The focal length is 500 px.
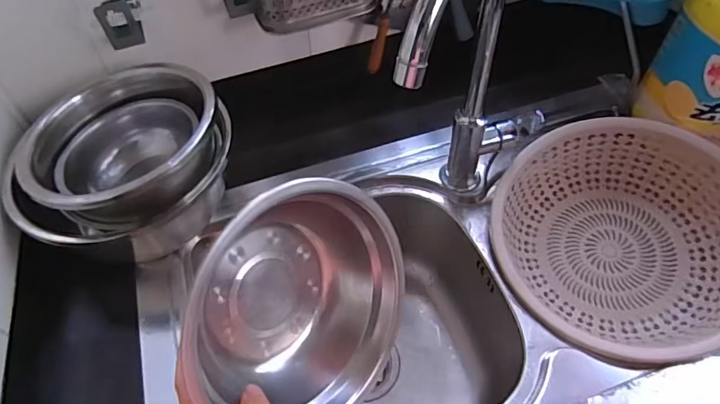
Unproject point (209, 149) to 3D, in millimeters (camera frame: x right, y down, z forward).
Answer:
(-187, -66, 604)

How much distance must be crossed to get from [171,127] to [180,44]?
13.4cm

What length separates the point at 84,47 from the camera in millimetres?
635

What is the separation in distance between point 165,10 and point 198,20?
0.046 meters

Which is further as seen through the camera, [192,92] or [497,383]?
[497,383]

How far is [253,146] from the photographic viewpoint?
0.765 meters

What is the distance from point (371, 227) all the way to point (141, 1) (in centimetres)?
45.8

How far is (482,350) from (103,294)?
526 mm

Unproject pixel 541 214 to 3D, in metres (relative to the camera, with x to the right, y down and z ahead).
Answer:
(0.261, 0.016, 0.747)

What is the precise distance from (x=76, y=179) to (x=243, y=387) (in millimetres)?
387

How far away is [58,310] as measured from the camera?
595 mm

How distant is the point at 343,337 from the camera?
41.7 centimetres

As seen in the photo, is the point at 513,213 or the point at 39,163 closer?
the point at 39,163

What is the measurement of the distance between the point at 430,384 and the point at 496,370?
113 millimetres

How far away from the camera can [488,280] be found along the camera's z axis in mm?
659

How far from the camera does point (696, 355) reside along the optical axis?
0.562 m

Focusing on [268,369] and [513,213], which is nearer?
[268,369]

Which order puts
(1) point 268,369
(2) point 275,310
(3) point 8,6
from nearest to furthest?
(1) point 268,369, (2) point 275,310, (3) point 8,6

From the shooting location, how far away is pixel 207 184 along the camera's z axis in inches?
23.47

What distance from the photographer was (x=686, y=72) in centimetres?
62.1

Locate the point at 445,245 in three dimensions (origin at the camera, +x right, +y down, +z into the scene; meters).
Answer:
(0.117, 0.060, 0.717)

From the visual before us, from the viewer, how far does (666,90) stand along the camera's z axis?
66.0 cm

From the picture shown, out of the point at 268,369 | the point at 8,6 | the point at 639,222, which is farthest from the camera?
the point at 639,222
